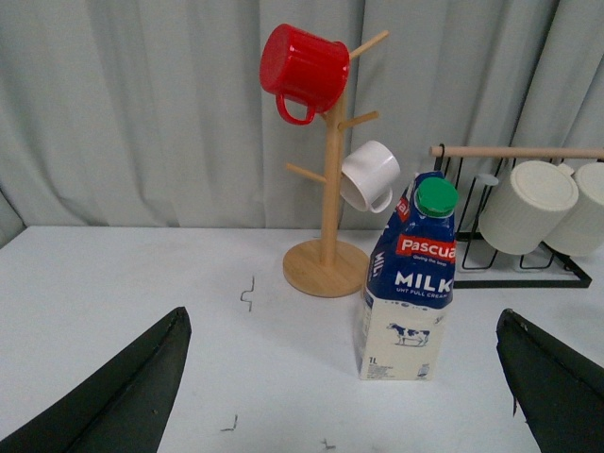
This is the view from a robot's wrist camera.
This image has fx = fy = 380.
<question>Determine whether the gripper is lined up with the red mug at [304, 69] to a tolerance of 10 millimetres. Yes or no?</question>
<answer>No.</answer>
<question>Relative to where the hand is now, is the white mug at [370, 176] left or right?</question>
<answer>Right.</answer>
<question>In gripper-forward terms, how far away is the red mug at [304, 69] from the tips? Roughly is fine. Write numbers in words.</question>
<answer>Three hundred seven millimetres.</answer>
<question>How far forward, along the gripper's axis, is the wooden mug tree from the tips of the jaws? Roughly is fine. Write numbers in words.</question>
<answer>Three hundred fifty-seven millimetres.</answer>
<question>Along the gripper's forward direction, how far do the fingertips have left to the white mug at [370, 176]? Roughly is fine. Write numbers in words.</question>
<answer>Three hundred sixty-three millimetres.</answer>
